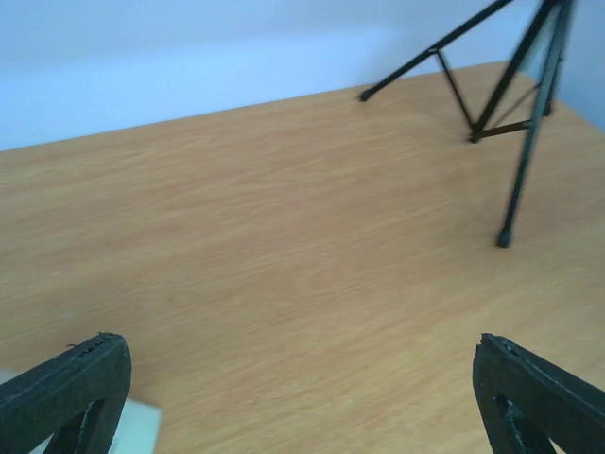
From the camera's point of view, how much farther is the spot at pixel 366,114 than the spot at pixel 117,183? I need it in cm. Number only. 13.3
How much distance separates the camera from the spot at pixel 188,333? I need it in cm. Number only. 40.1
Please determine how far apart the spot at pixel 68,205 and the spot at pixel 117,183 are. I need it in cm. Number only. 6.9
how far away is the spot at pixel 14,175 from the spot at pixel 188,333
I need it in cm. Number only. 36.0
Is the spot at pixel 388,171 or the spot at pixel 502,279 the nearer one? spot at pixel 502,279
